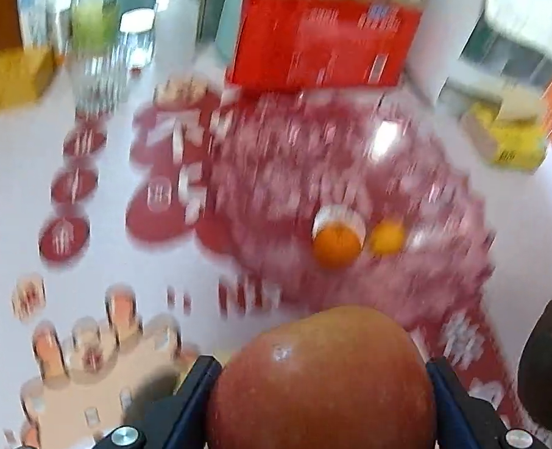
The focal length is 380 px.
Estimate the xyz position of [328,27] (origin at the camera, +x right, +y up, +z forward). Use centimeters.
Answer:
(6.2, 26.4, 44.8)

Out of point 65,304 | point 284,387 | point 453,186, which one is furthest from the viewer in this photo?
point 453,186

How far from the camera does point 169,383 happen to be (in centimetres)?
22.8

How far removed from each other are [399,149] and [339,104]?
0.09m

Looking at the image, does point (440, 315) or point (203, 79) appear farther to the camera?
point (203, 79)

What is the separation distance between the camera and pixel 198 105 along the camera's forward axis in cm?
47.0

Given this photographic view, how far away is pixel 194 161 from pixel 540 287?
44.9 centimetres

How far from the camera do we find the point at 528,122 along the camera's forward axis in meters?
0.51

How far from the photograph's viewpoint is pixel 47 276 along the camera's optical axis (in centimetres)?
29.3

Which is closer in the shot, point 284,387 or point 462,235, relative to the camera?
point 284,387

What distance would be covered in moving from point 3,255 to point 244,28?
37.8cm

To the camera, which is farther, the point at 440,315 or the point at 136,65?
the point at 136,65

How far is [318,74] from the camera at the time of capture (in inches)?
19.90

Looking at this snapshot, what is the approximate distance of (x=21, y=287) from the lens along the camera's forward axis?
28.2cm

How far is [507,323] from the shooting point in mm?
343

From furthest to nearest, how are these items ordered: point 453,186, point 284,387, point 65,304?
point 453,186 > point 65,304 > point 284,387

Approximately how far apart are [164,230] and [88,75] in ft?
0.79

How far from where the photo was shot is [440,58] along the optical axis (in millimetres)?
512

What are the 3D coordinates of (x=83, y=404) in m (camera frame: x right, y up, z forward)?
(-0.152, -0.130, 0.236)

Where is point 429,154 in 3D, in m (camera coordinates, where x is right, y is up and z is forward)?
(0.170, 0.083, 0.393)

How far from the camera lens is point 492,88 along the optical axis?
50.6 centimetres

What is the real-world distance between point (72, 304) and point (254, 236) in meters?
0.17
